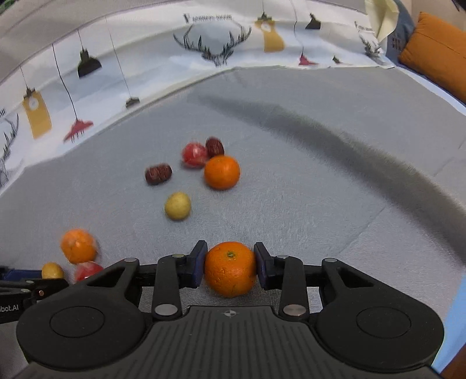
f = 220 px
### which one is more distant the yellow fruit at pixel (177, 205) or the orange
the yellow fruit

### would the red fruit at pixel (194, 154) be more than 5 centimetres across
no

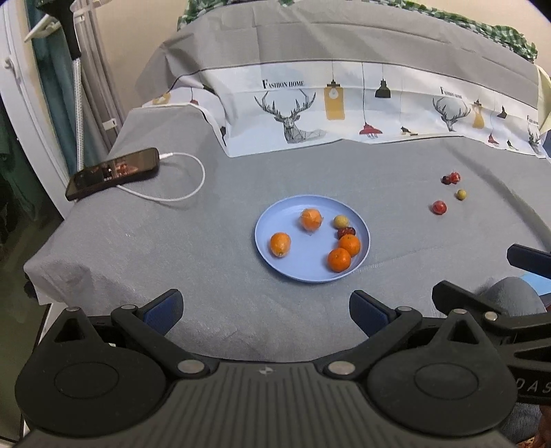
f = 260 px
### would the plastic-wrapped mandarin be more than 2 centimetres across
yes

